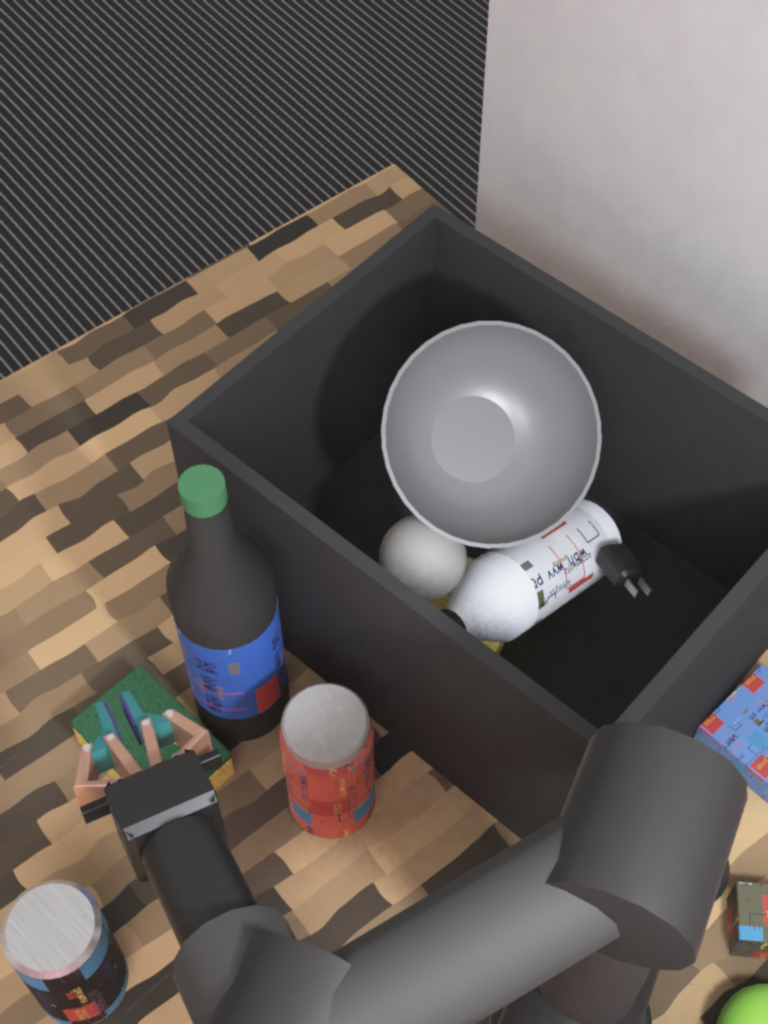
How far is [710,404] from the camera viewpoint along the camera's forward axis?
1077 millimetres

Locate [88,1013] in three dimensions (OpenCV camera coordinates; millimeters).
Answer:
(-205, 348, 999)

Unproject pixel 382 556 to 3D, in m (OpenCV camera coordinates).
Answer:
(-0.001, 0.034, 1.085)

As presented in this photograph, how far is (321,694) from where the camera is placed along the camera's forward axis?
3.321 feet

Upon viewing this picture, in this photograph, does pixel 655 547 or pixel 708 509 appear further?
pixel 655 547

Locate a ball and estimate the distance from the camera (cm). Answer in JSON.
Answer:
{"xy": [422, 558], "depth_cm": 106.5}

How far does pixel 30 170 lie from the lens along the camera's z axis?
2468mm

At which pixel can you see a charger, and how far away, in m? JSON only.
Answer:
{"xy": [622, 568], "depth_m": 1.117}

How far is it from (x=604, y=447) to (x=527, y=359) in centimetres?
15.0

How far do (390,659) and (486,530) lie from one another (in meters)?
0.125

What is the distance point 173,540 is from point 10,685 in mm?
186

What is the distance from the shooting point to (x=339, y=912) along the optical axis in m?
1.067

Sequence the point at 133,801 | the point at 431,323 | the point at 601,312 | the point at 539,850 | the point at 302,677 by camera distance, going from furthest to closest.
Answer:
the point at 431,323 > the point at 302,677 > the point at 601,312 > the point at 133,801 > the point at 539,850

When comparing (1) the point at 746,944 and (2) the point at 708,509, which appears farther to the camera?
(2) the point at 708,509

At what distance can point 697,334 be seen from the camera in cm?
147.5

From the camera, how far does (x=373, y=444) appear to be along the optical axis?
130.8 cm

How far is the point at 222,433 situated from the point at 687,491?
0.379m

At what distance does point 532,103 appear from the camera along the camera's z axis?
1.495 meters

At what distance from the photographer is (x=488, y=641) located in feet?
3.771
